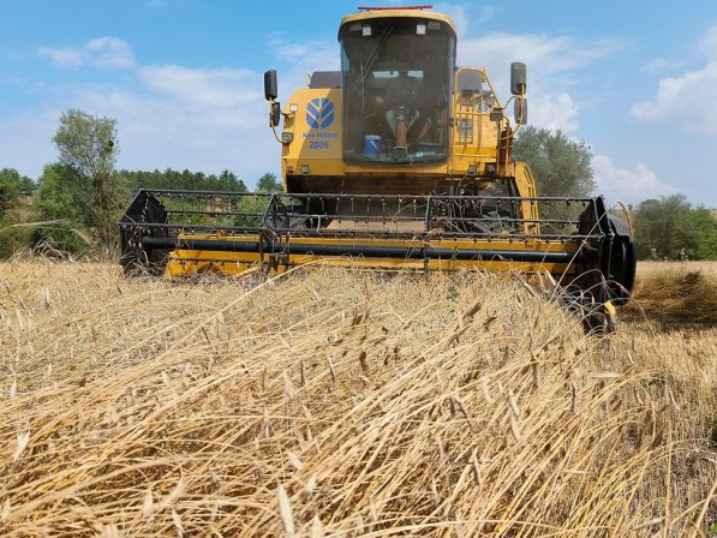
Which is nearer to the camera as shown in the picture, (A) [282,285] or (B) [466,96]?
(A) [282,285]

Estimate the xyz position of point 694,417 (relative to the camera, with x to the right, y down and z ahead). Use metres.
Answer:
(1.53, 0.67, 2.71)

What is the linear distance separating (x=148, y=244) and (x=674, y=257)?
18.4 metres

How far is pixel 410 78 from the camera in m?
6.36

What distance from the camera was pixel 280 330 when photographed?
2348 mm

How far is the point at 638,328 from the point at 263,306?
4.74m

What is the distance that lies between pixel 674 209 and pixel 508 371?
68.4 ft

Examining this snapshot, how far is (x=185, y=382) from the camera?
4.88 ft

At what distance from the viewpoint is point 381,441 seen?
4.33 feet

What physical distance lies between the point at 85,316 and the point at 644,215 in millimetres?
21011

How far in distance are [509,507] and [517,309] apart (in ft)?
5.43

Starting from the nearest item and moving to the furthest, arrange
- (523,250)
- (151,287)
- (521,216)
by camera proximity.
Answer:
1. (151,287)
2. (523,250)
3. (521,216)

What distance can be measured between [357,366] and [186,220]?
822 centimetres

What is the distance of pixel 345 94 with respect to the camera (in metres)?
6.40

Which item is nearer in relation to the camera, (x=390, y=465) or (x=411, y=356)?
(x=390, y=465)

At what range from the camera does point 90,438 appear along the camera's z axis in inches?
52.3

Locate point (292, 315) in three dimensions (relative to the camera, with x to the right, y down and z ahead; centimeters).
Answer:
(-31, 22, 279)

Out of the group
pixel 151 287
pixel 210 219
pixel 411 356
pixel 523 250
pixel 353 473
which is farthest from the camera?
pixel 210 219

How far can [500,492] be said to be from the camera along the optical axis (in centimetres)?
132

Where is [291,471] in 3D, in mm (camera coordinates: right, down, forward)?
(-150, 452, 1323)

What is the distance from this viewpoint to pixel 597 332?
13.8 ft

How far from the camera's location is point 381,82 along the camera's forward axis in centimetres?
639

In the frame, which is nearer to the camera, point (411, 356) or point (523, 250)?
point (411, 356)
